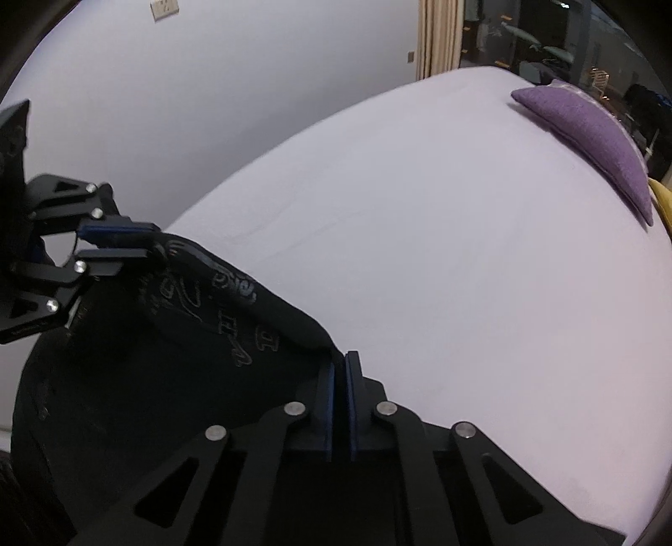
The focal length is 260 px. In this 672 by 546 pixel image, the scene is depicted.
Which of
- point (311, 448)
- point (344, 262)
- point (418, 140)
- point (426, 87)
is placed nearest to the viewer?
point (311, 448)

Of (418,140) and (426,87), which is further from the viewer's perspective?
(426,87)

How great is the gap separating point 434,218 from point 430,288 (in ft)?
0.211

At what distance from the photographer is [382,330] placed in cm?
15.5

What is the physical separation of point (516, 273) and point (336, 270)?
5.65 inches

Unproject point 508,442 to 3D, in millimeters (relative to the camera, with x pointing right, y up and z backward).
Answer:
(113, -101, -116)

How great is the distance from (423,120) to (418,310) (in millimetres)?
261

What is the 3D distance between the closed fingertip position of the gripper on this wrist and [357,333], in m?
0.030

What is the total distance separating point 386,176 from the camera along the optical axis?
0.704 ft

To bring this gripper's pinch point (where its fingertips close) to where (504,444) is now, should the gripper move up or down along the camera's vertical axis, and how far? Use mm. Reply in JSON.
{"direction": "down", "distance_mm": 64}

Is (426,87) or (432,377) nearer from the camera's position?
(432,377)

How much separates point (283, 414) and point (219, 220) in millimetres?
180

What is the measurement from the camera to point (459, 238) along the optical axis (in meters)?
0.183

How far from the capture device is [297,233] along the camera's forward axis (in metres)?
0.189

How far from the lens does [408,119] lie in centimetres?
26.6

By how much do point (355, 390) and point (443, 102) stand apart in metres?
0.422

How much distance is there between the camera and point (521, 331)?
14.8 centimetres

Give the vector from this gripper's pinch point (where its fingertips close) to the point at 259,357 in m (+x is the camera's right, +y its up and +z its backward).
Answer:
(-0.045, -0.004, -0.013)

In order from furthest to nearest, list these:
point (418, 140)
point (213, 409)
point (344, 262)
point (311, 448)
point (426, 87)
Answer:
point (426, 87), point (418, 140), point (344, 262), point (213, 409), point (311, 448)

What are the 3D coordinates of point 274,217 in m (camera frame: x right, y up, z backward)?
(-0.048, 0.057, -0.198)

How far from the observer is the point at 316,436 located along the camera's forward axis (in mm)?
70

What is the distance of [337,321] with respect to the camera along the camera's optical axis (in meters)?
0.159

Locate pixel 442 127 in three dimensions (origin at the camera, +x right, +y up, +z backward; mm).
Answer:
(137, 202, -259)

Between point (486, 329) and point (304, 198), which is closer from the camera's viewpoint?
point (486, 329)

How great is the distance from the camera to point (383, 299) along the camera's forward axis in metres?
0.164

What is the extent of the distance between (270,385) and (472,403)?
0.406 ft

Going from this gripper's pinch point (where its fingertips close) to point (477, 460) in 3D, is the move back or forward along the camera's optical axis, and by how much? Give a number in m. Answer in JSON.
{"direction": "back", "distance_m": 0.078}
